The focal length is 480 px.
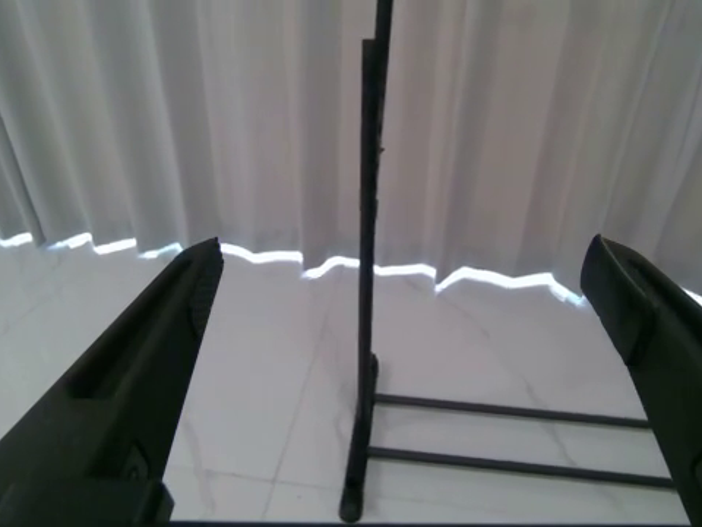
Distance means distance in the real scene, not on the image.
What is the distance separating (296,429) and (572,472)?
0.561 m

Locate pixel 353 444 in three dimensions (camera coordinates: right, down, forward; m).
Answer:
(0.008, 0.356, 0.930)

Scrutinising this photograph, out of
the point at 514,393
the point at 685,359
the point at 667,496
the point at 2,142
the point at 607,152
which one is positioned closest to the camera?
the point at 685,359

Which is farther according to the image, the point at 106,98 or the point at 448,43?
the point at 106,98

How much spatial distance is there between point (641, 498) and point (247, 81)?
1314mm

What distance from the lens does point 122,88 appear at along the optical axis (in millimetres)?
1319

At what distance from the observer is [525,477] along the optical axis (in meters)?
0.906

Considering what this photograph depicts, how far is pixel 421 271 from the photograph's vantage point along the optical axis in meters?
1.499

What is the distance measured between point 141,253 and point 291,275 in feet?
1.640

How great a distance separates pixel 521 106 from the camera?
4.059ft

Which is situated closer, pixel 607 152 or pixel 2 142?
pixel 607 152

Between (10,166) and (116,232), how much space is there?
13.58 inches

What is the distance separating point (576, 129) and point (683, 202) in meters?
0.382

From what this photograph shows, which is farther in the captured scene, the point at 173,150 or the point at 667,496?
the point at 173,150

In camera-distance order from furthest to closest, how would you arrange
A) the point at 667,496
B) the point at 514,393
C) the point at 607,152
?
the point at 607,152, the point at 514,393, the point at 667,496

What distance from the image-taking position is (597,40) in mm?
1132

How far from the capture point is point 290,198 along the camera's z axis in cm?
145.3

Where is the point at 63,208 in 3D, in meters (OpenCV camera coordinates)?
(-0.913, -0.175, 1.538)

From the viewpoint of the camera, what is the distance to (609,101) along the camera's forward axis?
1.191 metres

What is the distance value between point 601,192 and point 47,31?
155.1 cm

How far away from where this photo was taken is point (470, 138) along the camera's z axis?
1.294 metres

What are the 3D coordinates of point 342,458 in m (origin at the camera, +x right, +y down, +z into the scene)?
(-0.012, 0.390, 0.942)

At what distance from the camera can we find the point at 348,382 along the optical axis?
1116 millimetres
